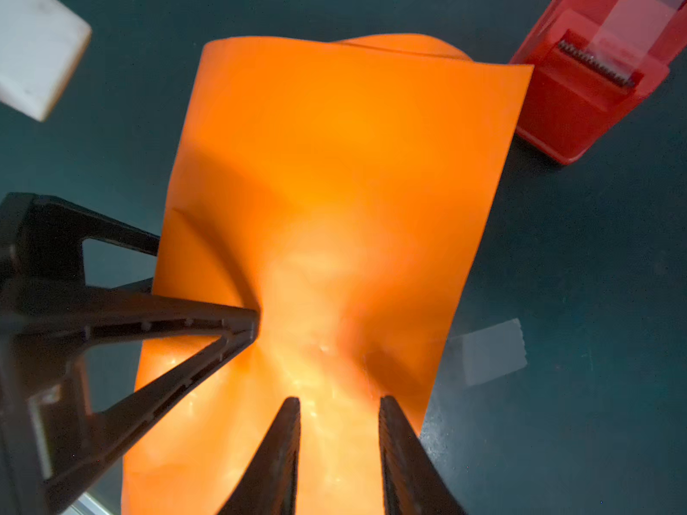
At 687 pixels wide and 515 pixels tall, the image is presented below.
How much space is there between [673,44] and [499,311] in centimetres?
13.3

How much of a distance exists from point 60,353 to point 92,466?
0.039 meters

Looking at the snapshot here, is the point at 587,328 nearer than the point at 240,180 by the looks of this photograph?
No

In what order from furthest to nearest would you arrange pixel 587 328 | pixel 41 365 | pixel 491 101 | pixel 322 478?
pixel 587 328, pixel 322 478, pixel 491 101, pixel 41 365

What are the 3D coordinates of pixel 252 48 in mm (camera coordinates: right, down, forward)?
(-41, -87, 124)

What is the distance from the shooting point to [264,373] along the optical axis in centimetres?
13.0

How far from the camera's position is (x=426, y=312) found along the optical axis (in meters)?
0.117

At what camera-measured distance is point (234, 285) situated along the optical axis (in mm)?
131

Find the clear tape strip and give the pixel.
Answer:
(490, 352)

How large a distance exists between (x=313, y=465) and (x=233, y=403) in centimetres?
4.4

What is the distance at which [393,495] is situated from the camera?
0.064 metres

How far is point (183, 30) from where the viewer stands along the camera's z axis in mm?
221

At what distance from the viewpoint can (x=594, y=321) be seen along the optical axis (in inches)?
6.91

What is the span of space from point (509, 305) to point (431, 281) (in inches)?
3.86

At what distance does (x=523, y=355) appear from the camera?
7.21 inches

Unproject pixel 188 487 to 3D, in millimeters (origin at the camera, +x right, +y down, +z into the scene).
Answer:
(-75, 103, 140)

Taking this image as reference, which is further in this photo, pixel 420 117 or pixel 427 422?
pixel 427 422

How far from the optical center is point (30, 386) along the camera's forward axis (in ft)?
0.233
